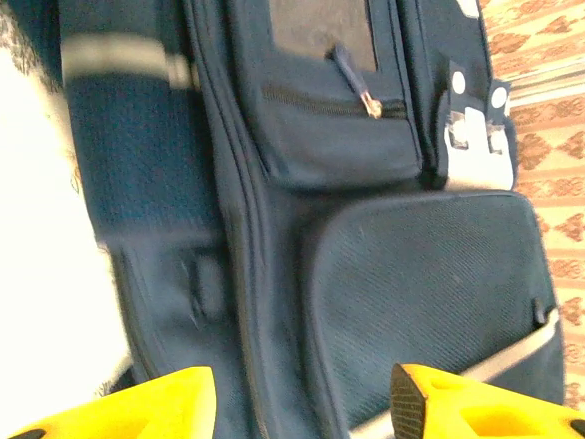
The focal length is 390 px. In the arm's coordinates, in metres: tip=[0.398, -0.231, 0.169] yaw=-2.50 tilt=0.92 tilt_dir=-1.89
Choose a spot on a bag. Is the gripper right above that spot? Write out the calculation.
Bag: at (382, 245)
Going straight down, the gripper lands at: (87, 316)
Offset right in the image ~ 0.117 m
Offset up in the image ~ 0.033 m
Image right, in the arm's axes = (cos(yaw), sin(yaw)) = (cos(-2.50), sin(-2.50)) = (-0.801, -0.598)
Image up, in the arm's axes = (-sin(yaw), cos(yaw)) = (0.598, -0.801)
Move = offset right * image right + offset up * image up = 0.117 * (-0.801, -0.598) + 0.033 * (0.598, -0.801) = (-0.074, -0.096) m
New position = tip + move = (0.398, -0.231) + (-0.074, -0.096) = (0.324, -0.327) m
Length of the move = sqrt((-0.074)**2 + (-0.096)**2) = 0.121 m
Lined up (within 0.02 m)? 0.121 >= 0.02, so no
